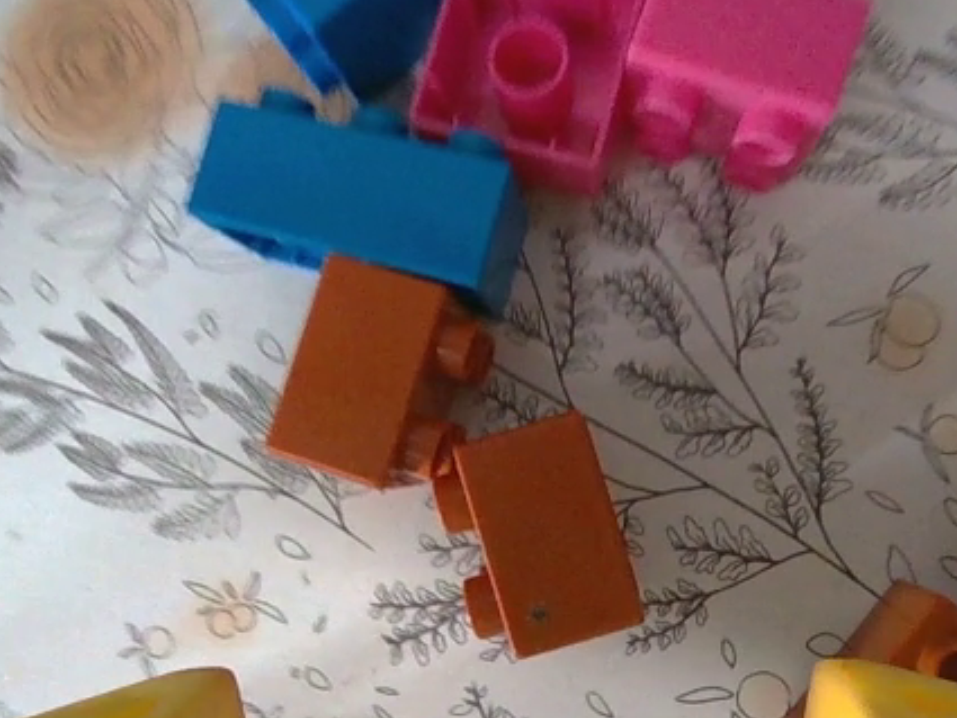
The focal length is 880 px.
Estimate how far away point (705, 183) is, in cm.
15.8
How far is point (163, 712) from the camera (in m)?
0.079
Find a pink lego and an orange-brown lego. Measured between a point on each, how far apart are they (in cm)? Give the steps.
Pink lego: pixel (741, 48), depth ~ 12.8 cm
Orange-brown lego: pixel (557, 586), depth ~ 12.3 cm
Difference across the image ~ 8.2 cm
Depth difference = 12.8 - 12.3 = 0.5 cm
Straight-line distance = sqrt(difference across the image**2 + depth difference**2) = sqrt(8.2**2 + 0.5**2) = 8.2 cm
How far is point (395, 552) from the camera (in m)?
0.158
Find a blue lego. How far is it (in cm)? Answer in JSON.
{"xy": [300, 187], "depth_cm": 13.3}
